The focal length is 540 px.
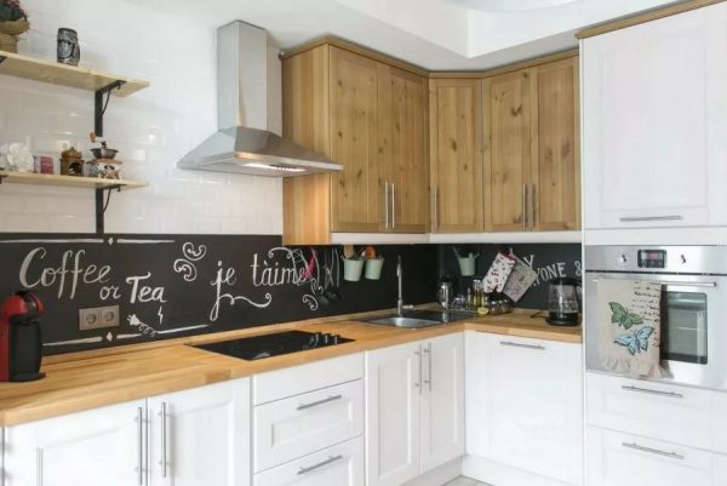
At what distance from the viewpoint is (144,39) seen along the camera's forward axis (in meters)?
2.33

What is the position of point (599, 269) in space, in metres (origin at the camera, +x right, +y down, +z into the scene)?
(1.12, 0.13, 2.55)

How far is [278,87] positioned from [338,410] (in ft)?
5.49

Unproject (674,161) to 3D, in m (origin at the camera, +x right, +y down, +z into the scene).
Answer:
(1.36, -0.35, 2.34)

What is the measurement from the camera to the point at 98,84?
2082mm

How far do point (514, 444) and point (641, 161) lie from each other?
1.58 metres

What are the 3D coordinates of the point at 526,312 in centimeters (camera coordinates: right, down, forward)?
(103, 44, 339)

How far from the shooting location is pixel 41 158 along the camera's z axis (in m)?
1.97

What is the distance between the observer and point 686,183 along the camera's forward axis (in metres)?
2.30

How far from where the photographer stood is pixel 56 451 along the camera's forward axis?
1553 millimetres

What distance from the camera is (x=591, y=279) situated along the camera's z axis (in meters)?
2.56

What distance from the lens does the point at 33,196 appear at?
201 centimetres

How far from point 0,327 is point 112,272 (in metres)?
0.54

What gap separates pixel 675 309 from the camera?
2332 mm

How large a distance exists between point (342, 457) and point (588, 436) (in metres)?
1.20

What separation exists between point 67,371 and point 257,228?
113cm

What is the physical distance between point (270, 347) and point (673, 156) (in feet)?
6.36

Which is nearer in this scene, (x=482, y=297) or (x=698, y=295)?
(x=698, y=295)

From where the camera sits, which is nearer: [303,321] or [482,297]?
[303,321]

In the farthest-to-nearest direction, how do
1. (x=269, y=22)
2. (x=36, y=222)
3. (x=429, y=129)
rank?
(x=429, y=129) > (x=269, y=22) > (x=36, y=222)

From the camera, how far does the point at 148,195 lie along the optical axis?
233cm

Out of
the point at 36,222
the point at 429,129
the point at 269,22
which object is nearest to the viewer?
the point at 36,222

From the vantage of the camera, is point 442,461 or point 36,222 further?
point 442,461
